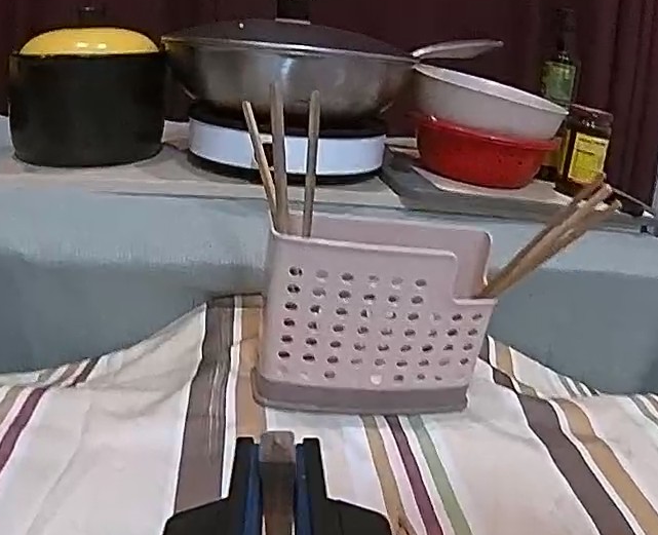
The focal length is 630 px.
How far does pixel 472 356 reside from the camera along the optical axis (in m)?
0.512

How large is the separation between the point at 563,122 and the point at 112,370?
0.677 meters

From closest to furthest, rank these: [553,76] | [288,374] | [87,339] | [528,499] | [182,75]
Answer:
[528,499], [288,374], [87,339], [182,75], [553,76]

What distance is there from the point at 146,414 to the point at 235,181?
1.159 ft

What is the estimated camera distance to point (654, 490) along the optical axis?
1.426 ft

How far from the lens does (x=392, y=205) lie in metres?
0.743

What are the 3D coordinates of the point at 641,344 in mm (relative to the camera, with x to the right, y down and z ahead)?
(408, 94, 747)

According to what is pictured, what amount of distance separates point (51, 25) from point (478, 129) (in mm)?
782

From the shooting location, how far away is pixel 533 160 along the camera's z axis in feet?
2.641

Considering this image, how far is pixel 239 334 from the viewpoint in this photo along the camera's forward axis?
59.8 centimetres

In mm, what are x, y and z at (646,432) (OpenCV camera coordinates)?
(295, 147, 515)

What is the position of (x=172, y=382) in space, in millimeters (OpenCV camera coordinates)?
(-130, 96, 511)

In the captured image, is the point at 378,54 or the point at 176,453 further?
the point at 378,54

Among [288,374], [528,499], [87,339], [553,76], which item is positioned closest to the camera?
[528,499]

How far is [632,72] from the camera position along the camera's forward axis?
100.2 centimetres

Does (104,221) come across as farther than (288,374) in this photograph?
Yes

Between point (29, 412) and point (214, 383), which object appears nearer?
point (29, 412)

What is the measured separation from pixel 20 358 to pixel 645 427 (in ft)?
2.139

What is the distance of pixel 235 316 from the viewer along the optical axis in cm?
63.4

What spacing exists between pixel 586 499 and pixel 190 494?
28.8cm

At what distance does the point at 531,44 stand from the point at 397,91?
555 millimetres

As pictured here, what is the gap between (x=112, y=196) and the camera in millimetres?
674

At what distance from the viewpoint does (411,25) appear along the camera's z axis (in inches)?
44.09
